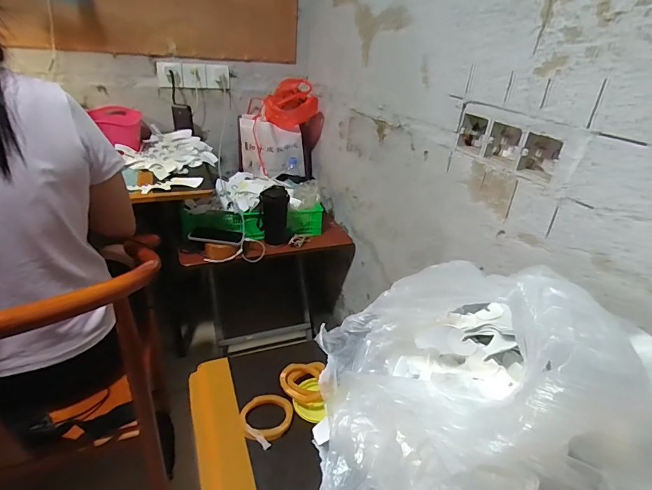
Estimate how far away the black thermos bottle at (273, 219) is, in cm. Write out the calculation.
Edge pixels: (274, 185), (275, 245)
Actual span ≈ 19.7 cm
Span in the image = sqrt((275 - 274)^2 + (245 - 185)^2) = 60 px
Focal length ≈ 390 px
Depth = focal length * actual span / span in the image = 390 * 19.7 / 60 = 128.1 cm
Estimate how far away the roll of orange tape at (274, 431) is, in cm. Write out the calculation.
Edge pixels: (245, 437), (285, 398)
Actual span ≈ 6.8 cm
Span in the image = sqrt((285 - 245)^2 + (437 - 398)^2) = 56 px
Depth = focal length * actual span / span in the image = 390 * 6.8 / 56 = 47.4 cm
